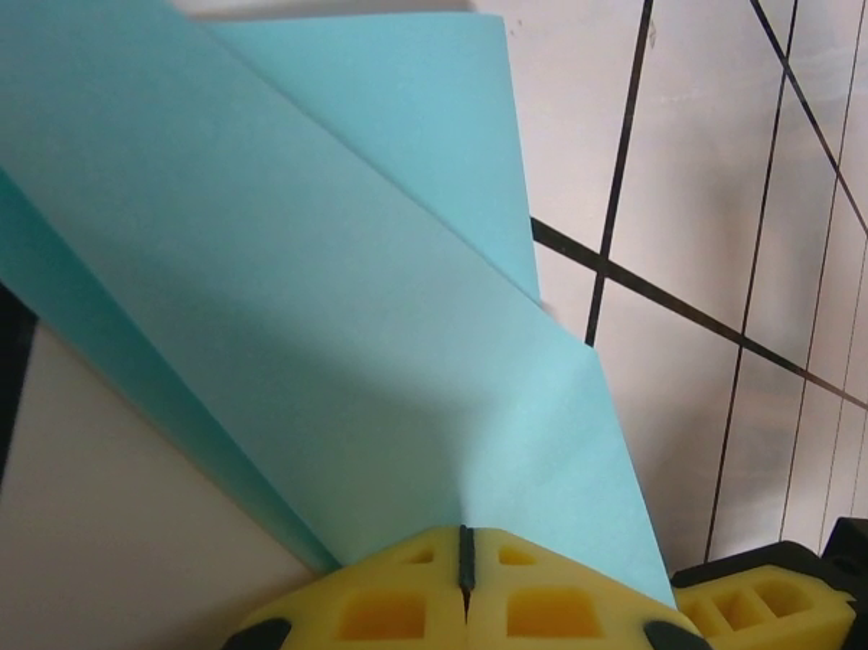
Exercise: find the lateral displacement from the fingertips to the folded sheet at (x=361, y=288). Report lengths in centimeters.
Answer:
1.4 cm left
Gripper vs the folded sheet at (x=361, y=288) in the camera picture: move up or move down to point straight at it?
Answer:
up
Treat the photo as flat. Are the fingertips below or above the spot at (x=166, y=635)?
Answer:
above
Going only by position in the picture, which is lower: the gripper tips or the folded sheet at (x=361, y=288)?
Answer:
the gripper tips
